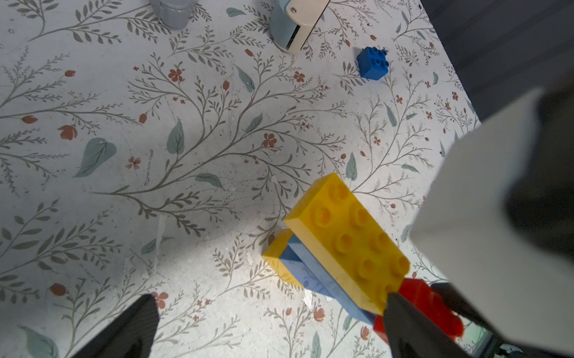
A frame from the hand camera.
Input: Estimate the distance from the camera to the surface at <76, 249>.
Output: About 15.7 cm.
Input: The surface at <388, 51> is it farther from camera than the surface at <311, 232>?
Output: Yep.
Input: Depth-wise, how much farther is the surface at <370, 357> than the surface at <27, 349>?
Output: About 11.1 cm.
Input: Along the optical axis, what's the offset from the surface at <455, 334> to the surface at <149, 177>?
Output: About 5.9 cm.
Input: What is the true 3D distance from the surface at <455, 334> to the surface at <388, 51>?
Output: About 36.2 cm.
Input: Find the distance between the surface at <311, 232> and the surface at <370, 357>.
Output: About 20.6 cm.
